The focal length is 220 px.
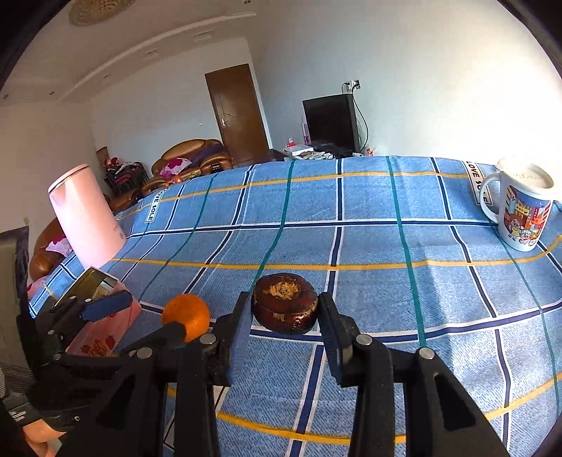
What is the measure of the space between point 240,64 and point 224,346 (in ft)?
15.295

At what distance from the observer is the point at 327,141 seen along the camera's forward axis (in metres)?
1.672

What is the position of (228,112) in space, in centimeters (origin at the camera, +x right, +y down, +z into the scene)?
(-106.4, -250.6, 354.2)

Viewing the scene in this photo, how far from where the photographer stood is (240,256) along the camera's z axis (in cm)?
26.1

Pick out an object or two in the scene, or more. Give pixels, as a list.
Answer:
- tin (95, 280)
- dark brown water chestnut (285, 298)
- pink kettle (86, 218)
- printed mug (522, 214)

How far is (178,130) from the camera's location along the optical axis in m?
3.320

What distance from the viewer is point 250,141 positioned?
3.985m

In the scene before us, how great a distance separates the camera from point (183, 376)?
0.055m

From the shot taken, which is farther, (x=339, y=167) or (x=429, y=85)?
(x=429, y=85)

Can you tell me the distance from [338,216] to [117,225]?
0.461 metres

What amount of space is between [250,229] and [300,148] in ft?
6.602

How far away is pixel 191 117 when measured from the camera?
330.1 centimetres

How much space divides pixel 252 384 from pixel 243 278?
0.382 ft

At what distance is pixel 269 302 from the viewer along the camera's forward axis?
0.356 feet

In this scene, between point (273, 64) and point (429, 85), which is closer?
point (429, 85)

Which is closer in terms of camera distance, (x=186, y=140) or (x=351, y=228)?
(x=351, y=228)

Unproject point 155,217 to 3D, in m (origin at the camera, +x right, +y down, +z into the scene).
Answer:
(-0.272, -0.054, 0.399)

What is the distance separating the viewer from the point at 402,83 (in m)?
0.835
